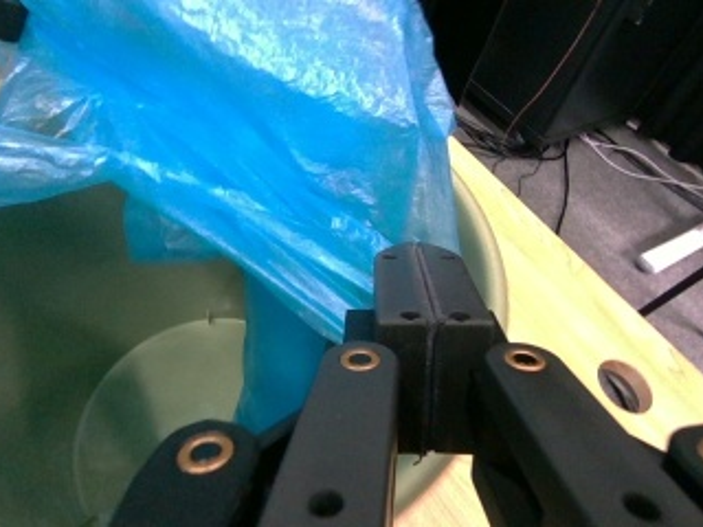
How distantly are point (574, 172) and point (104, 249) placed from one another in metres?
1.785

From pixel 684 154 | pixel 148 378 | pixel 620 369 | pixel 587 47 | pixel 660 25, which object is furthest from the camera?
pixel 684 154

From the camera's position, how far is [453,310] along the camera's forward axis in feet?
0.269

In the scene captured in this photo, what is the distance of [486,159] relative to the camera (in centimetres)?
166.3

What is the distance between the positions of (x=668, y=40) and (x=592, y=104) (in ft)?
1.189

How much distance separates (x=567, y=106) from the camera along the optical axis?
5.038 feet

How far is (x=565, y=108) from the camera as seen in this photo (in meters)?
1.538

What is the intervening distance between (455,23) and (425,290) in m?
1.603

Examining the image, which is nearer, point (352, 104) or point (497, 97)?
point (352, 104)

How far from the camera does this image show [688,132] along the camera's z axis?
182.9 centimetres

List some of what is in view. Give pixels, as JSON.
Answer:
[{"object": "film", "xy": [231, 141]}]

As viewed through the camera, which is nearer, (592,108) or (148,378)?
(148,378)

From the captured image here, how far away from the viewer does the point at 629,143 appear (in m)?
1.927

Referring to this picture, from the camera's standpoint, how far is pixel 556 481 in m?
0.050

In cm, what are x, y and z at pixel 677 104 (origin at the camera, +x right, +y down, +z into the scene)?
(128.6, -62.8, 182.7)

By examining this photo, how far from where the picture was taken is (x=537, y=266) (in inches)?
18.66

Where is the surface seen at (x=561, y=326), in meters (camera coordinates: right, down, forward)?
(0.193, 0.057, 0.431)

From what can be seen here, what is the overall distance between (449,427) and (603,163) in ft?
6.629
